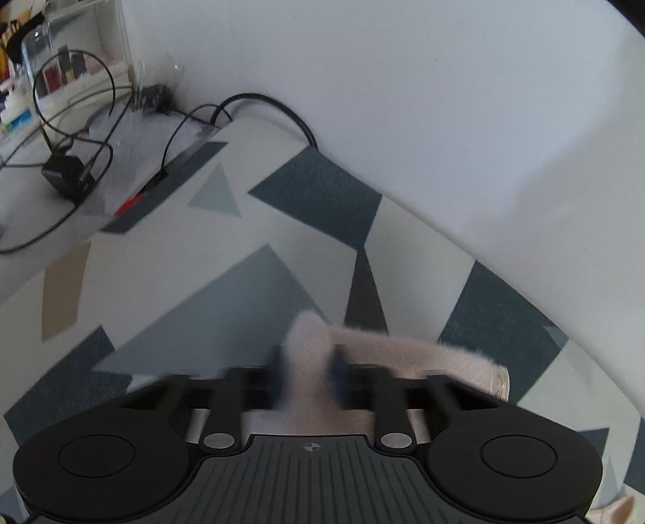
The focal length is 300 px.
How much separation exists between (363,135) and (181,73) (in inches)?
10.86

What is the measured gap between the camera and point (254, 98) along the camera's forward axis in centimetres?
27.1

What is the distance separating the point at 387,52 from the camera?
0.164 m

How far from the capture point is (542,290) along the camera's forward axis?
0.196 meters

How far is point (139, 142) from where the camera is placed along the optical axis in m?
0.294

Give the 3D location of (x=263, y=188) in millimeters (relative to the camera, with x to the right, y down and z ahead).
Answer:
(-35, -74, 238)

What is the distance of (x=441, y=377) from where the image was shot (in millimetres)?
84

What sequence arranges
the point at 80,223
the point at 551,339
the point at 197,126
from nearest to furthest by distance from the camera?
the point at 551,339 → the point at 80,223 → the point at 197,126

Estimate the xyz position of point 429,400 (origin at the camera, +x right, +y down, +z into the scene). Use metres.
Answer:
(0.035, 0.035, 0.074)

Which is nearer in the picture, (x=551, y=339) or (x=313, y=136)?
(x=551, y=339)

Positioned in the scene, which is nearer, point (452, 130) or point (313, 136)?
point (452, 130)

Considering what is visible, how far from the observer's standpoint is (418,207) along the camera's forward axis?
243 millimetres

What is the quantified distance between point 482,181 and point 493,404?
18.0 centimetres

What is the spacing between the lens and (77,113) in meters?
0.346

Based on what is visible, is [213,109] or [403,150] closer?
[403,150]

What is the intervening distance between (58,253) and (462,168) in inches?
13.80

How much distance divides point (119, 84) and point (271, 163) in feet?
1.261

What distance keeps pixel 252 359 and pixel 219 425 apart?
10.6 cm

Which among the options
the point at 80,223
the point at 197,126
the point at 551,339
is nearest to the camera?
the point at 551,339

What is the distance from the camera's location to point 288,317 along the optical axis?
0.180 meters

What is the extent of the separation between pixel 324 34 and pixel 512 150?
0.167 m

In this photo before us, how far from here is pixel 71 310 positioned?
0.177m

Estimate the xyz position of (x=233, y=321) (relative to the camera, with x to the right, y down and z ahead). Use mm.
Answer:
(-44, 27, 178)
